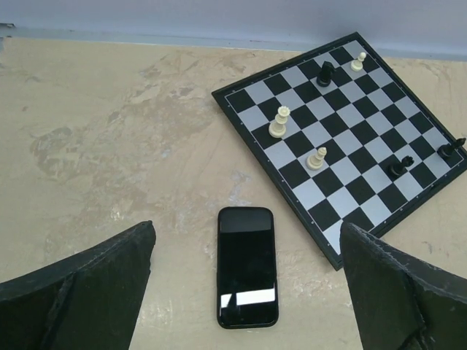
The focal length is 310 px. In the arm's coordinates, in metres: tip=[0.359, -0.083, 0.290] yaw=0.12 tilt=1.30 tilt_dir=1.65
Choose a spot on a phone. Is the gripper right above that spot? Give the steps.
Phone: at (246, 289)
Spot straight below the gripper: (222, 290)
Gap right in the image ≈ 0.029 m
Gap up in the image ≈ 0.001 m
Image right, in the arm's axes = (cos(yaw), sin(yaw)) = (cos(0.12), sin(0.12)) = (0.993, 0.120)
Image up, in the arm's axes = (-sin(yaw), cos(yaw)) = (-0.120, 0.993)
Move = gap right × image right + gap up × image up = 0.029 × (0.993, 0.120) + 0.001 × (-0.120, 0.993) = (0.029, 0.004) m
New position = tip + move = (0.359, -0.083) + (0.029, 0.004) = (0.388, -0.079) m
Length of the move = √(0.029² + 0.004²) = 0.029 m
Lined up (within 0.02 m)? 0.029 ≥ 0.02, so no
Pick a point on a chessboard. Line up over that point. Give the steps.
Chessboard: at (360, 117)
Spot straight below the gripper: (222, 290)
Gap right in the image ≈ 0.206 m
Gap up in the image ≈ 0.269 m
Image right, in the arm's axes = (cos(yaw), sin(yaw)) = (cos(0.12), sin(0.12)) = (0.993, 0.120)
Image up, in the arm's axes = (-sin(yaw), cos(yaw)) = (-0.120, 0.993)
Move = gap right × image right + gap up × image up = 0.206 × (0.993, 0.120) + 0.269 × (-0.120, 0.993) = (0.172, 0.292) m
New position = tip + move = (0.359, -0.083) + (0.172, 0.292) = (0.531, 0.209) m
Length of the move = √(0.172² + 0.292²) = 0.339 m
Lined up already (within 0.02 m)? 0.339 ≥ 0.02, so no
